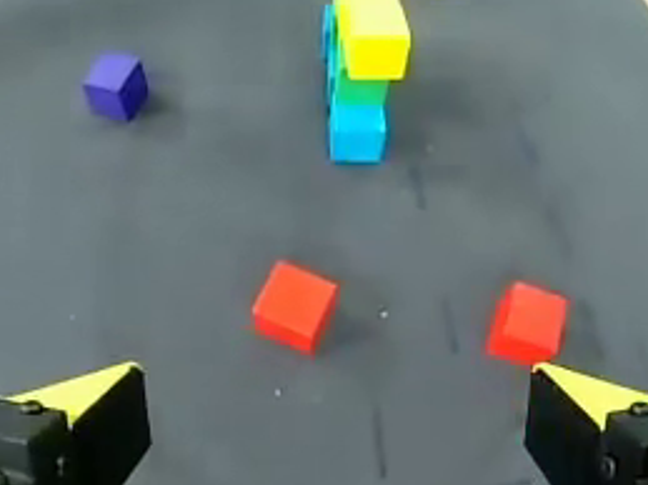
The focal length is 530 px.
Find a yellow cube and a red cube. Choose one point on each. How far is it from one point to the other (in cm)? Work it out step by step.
Yellow cube: pixel (376, 41), depth ≈ 25.7 cm
Red cube: pixel (293, 306), depth ≈ 23.7 cm
Offset across the image ≈ 13.3 cm
Depth offset = 25.7 - 23.7 = 2.0 cm
Distance = √(offset across the image² + depth offset²) = √(13.3² + 2.0²) = 13.4 cm
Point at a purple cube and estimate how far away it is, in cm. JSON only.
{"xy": [116, 86], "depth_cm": 30.1}
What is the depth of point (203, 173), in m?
0.308
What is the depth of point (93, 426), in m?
0.077
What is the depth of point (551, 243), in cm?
30.3
